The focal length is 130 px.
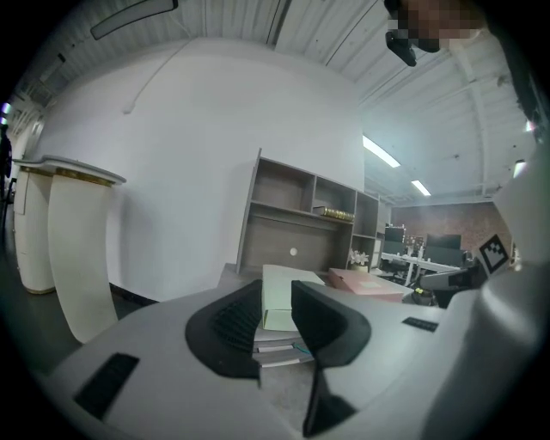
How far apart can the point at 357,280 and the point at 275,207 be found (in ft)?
1.671

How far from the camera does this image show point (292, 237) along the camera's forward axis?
2.466ft

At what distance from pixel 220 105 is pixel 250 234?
33.64 inches

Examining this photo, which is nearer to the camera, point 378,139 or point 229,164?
point 229,164

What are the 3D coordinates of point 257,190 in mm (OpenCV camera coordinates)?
(-107, -161, 701)

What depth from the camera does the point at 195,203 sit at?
62.5 centimetres

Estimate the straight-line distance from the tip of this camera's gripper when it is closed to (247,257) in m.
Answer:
0.616

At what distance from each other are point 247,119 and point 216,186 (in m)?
0.478

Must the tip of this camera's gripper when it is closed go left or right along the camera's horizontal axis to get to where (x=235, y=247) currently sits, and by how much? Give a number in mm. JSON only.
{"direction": "left", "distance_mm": 232}

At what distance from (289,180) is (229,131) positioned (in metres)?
0.470

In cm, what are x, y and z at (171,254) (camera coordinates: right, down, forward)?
(-57.9, 19.5, 58.6)

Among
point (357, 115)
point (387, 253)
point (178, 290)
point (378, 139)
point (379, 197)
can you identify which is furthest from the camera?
point (387, 253)

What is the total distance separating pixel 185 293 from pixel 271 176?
85.4cm

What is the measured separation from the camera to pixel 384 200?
13.164 ft

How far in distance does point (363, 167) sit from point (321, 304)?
1.231m

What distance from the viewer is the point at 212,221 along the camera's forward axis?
0.651 meters

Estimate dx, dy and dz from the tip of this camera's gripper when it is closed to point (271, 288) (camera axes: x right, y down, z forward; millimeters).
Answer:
(-22, 152, 248)

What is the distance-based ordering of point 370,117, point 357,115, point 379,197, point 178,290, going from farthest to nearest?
point 370,117 > point 357,115 > point 379,197 > point 178,290

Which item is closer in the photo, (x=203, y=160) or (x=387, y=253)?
(x=203, y=160)

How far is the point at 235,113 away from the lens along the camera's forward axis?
2.190ft

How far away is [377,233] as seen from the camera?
3.804ft

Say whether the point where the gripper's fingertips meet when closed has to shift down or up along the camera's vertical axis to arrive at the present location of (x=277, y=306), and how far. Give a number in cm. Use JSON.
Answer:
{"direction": "down", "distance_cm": 14.5}

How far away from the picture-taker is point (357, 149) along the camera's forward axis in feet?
3.064

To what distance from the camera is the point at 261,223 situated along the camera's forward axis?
703 millimetres

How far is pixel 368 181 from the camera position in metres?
3.498

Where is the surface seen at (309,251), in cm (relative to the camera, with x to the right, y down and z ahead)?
(20.6, 20.0, 78.2)

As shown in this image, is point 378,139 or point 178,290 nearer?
point 178,290
